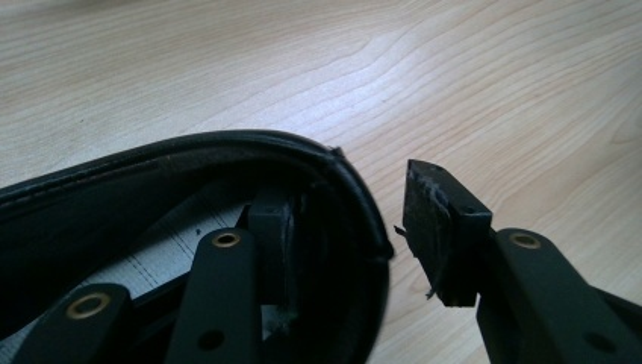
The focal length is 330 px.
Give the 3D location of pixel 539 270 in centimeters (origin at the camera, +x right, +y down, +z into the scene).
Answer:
(4.2, 1.7, 6.2)

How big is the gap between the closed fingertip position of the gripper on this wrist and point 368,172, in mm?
65

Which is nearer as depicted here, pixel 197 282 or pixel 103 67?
pixel 197 282

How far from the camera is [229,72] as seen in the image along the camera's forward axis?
16.3cm

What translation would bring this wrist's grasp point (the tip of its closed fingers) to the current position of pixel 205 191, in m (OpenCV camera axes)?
(-0.060, 0.002, 0.031)

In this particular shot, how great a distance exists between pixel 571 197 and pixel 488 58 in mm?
105

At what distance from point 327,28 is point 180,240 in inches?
5.25

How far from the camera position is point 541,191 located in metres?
0.204

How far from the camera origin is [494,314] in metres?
0.070

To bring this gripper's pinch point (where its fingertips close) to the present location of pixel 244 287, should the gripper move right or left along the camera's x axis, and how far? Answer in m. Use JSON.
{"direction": "left", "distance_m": 0.024}

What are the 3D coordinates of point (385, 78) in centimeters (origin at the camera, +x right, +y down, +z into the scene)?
(3.6, -5.9, 18.6)

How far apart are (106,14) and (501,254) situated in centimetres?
18.5

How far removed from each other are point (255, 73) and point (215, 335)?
141 mm

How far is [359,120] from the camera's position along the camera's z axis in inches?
7.00

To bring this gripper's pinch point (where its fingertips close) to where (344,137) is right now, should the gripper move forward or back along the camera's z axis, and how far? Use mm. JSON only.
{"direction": "forward", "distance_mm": 62}

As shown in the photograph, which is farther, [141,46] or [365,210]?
[141,46]

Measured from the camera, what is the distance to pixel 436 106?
19.3cm

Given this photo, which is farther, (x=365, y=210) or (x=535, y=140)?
(x=535, y=140)

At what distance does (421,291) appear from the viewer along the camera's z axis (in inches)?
6.78

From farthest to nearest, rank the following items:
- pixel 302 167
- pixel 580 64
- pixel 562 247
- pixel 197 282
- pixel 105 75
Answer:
pixel 580 64, pixel 562 247, pixel 105 75, pixel 302 167, pixel 197 282

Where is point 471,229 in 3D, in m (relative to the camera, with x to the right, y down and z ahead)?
(0.034, 0.011, 0.074)

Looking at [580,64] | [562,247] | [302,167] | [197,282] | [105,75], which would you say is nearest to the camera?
[197,282]

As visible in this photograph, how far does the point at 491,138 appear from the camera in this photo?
200mm

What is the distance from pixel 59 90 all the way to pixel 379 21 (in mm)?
164

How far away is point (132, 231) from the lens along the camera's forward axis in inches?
4.84

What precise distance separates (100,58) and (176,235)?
0.089m

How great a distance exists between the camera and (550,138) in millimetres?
213
